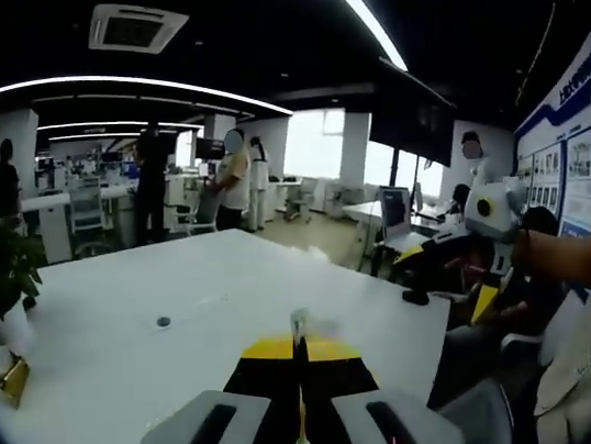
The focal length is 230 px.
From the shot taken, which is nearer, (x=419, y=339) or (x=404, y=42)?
(x=419, y=339)

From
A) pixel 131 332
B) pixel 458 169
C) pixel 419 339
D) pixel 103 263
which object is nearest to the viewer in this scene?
pixel 131 332

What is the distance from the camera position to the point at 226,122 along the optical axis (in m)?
6.25

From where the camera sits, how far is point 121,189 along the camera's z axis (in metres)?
2.60

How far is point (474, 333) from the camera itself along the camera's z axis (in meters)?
0.74

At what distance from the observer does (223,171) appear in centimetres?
226.2

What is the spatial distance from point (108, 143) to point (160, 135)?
4430 mm

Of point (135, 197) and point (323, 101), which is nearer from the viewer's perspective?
point (135, 197)

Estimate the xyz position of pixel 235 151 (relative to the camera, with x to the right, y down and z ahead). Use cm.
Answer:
(-60.8, -72.0, 223.5)

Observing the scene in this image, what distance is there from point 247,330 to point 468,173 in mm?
4729

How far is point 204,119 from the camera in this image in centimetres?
620.1

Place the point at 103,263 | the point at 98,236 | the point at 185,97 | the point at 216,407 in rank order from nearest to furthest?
the point at 216,407, the point at 103,263, the point at 98,236, the point at 185,97

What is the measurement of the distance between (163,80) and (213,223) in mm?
3047

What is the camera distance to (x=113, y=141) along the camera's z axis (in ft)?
15.86

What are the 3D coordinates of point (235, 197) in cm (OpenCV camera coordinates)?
(-61.3, -25.4, 232.5)

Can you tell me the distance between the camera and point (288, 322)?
579 mm

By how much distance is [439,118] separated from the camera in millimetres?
895

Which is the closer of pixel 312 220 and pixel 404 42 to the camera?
pixel 404 42

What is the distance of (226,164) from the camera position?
7.407 ft

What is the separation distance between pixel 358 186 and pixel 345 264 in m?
2.59

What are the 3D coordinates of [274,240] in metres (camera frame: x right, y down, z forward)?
(-0.339, 0.286, 3.667)

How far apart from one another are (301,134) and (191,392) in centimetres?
599.3

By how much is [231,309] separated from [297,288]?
9.58 inches
